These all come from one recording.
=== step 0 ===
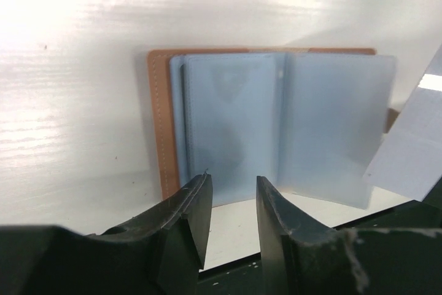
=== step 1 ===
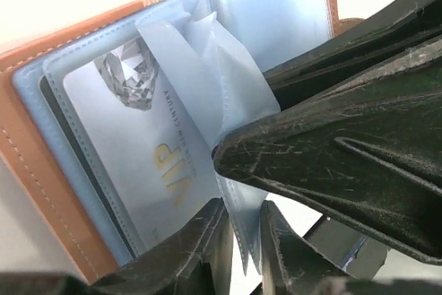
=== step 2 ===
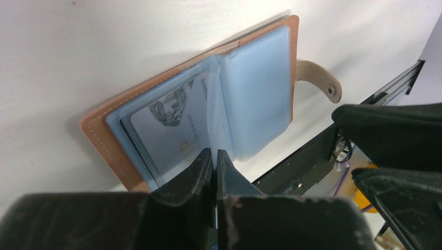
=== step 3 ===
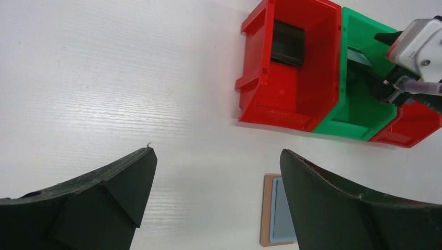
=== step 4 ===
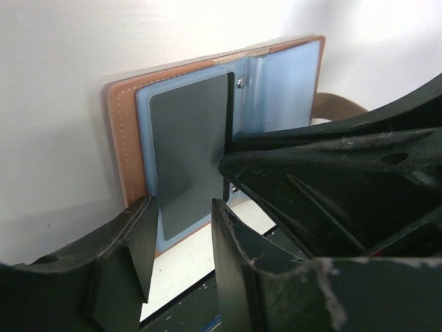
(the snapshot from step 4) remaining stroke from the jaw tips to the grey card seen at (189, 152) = 24 millimetres
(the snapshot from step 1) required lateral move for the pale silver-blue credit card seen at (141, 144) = left
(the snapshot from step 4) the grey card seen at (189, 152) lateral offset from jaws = 3 millimetres right
